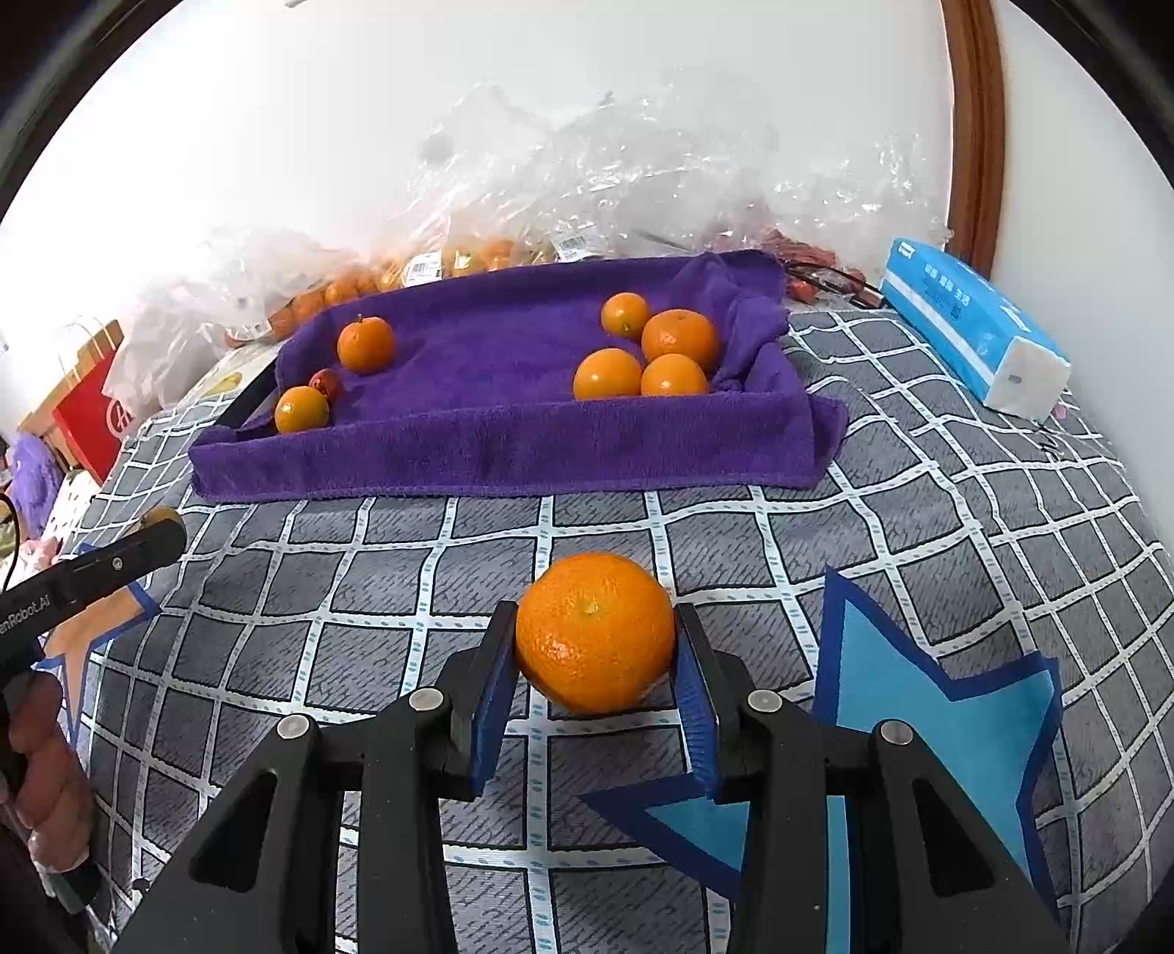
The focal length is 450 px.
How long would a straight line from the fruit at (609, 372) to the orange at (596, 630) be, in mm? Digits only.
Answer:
133
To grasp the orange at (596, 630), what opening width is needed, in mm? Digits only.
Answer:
37
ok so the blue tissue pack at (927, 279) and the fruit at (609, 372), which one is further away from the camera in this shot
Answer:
blue tissue pack
